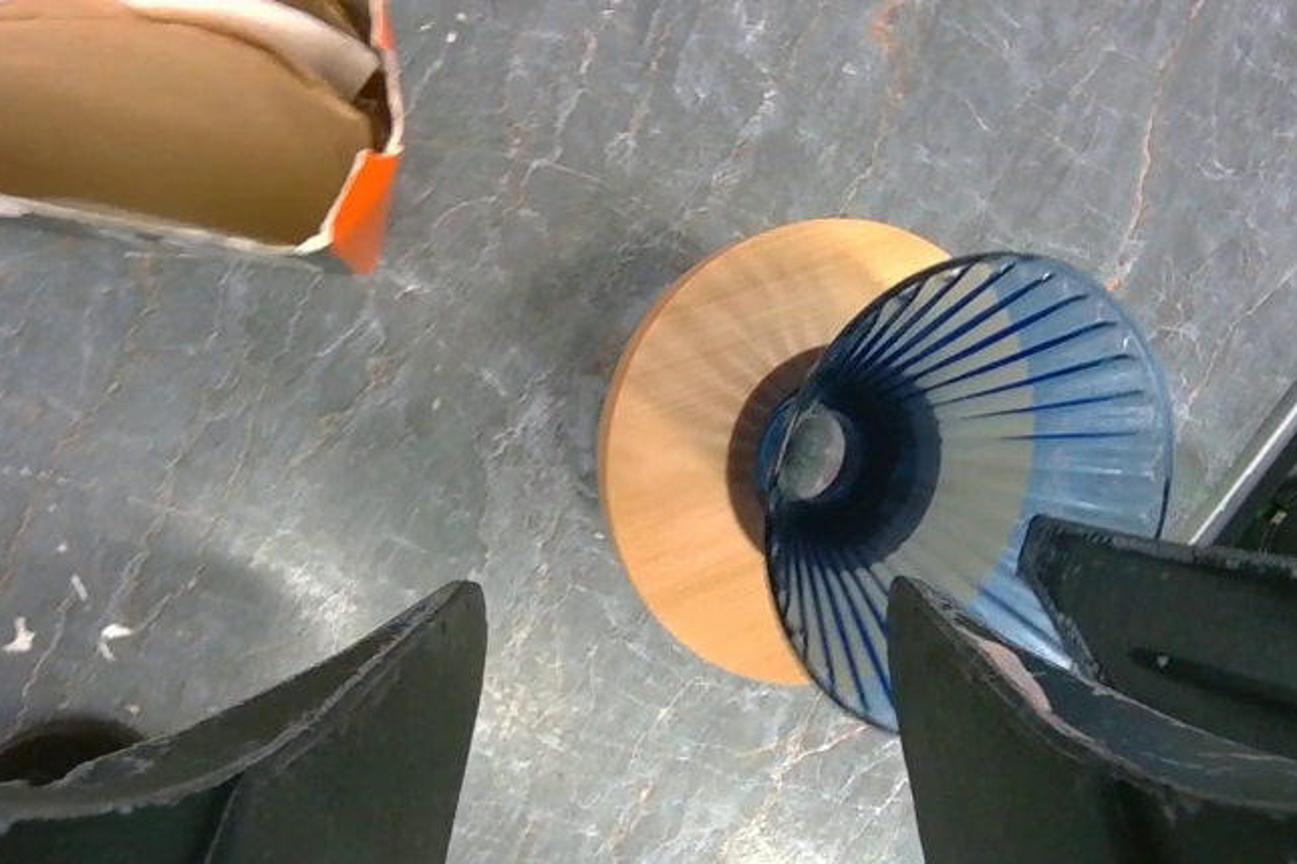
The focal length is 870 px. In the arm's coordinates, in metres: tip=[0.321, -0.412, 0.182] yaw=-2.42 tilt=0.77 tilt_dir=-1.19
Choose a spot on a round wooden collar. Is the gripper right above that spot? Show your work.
Round wooden collar: pixel (734, 333)
Spot straight below the gripper: (604, 525)
Offset right in the image: about 0.032 m
Offset up in the image: about 0.044 m
Image right, in the arm's axes = (cos(yaw), sin(yaw)) = (cos(-2.42), sin(-2.42)) = (-0.751, -0.661)
Image up, in the arm's axes = (-sin(yaw), cos(yaw)) = (0.661, -0.751)
Move = offset right * image right + offset up * image up = 0.032 * (-0.751, -0.661) + 0.044 * (0.661, -0.751) = (0.005, -0.054) m
New position = tip + move = (0.321, -0.412) + (0.005, -0.054) = (0.326, -0.466) m
Distance to move = sqrt(0.005^2 + (-0.054)^2) = 0.054 m
Lined up (within 0.02 m)? 0.054 >= 0.02, so no
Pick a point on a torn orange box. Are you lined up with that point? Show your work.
Torn orange box: pixel (343, 246)
Spot straight below the gripper: (604, 525)
Offset right in the image: about -0.053 m
Offset up in the image: about 0.060 m
Image right, in the arm's axes = (cos(yaw), sin(yaw)) = (cos(-2.42), sin(-2.42)) = (-0.751, -0.661)
Image up, in the arm's axes = (-sin(yaw), cos(yaw)) = (0.661, -0.751)
Move = offset right * image right + offset up * image up = -0.053 * (-0.751, -0.661) + 0.060 * (0.661, -0.751) = (0.079, -0.010) m
New position = tip + move = (0.321, -0.412) + (0.079, -0.010) = (0.400, -0.422) m
Distance to move = sqrt(0.079^2 + (-0.010)^2) = 0.080 m
Lined up (within 0.02 m)? 0.080 >= 0.02, so no
